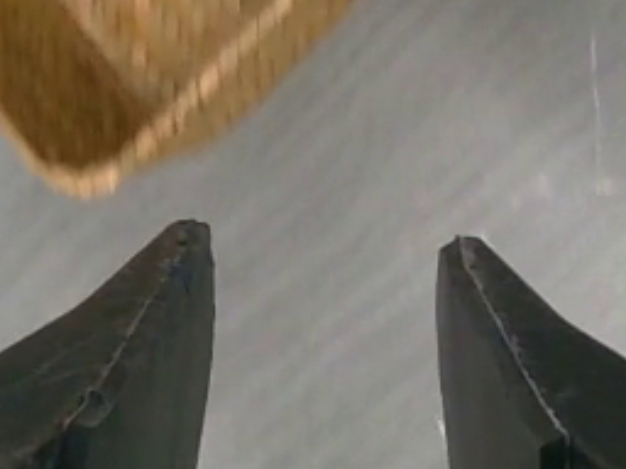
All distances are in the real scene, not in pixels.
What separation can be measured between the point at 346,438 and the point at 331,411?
10mm

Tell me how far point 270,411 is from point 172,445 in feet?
0.82

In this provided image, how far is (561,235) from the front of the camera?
0.31 metres

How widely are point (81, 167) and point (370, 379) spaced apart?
0.11 meters

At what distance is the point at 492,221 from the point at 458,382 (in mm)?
203

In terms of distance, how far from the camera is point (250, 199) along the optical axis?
34.7 centimetres

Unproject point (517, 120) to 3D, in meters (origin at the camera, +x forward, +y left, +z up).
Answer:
(0.307, -0.060, 0.034)

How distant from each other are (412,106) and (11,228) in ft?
0.52

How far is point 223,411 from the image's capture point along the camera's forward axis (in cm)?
37.1

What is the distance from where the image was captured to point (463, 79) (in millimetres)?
310

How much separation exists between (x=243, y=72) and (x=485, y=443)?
19.8 cm

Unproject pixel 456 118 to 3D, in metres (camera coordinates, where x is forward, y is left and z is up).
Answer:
(0.314, -0.043, 0.035)

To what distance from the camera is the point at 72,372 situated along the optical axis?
0.312 ft

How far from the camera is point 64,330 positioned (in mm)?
107

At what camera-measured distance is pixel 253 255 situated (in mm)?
352

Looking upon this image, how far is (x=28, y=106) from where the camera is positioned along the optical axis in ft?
1.03

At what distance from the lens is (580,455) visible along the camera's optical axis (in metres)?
0.07

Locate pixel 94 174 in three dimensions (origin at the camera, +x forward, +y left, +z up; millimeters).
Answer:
(297, 61, 17)
